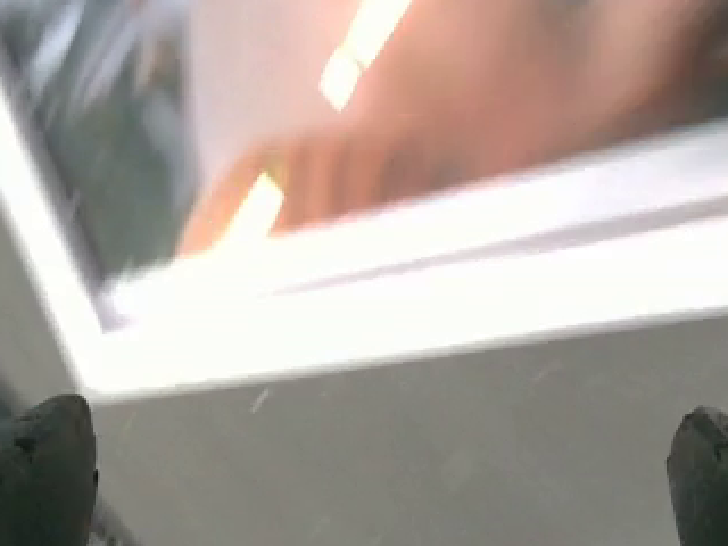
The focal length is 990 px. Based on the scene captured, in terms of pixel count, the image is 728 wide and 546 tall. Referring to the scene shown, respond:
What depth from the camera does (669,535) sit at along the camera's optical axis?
0.829 feet

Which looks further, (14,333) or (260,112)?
(14,333)

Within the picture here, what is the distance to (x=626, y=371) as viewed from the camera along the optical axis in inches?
9.57

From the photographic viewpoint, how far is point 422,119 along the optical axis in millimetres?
245

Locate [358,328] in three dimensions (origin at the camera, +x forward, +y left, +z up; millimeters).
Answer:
(281, 1, -16)

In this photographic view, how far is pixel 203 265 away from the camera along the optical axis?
0.314m

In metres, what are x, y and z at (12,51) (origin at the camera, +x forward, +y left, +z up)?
(0.334, 0.117, 0.074)

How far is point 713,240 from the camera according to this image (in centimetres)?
21.2

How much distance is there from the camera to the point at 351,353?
0.285m

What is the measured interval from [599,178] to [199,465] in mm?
207

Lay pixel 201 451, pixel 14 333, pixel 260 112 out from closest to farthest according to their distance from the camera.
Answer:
pixel 260 112 < pixel 201 451 < pixel 14 333

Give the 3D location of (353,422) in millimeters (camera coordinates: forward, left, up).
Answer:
(310, 3, -47)

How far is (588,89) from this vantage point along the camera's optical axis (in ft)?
0.712

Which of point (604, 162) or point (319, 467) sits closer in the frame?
point (604, 162)

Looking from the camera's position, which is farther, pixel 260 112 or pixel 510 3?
pixel 260 112

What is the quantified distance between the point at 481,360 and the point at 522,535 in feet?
0.184

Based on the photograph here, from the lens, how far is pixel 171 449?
0.374m

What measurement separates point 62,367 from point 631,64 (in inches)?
10.77

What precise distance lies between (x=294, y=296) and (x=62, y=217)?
0.330 feet

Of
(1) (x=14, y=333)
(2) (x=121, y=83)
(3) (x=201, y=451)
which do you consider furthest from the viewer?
(1) (x=14, y=333)

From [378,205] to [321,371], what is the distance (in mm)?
71

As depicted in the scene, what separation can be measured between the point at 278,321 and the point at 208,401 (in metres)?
0.065

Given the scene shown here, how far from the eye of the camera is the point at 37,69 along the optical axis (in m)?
0.331
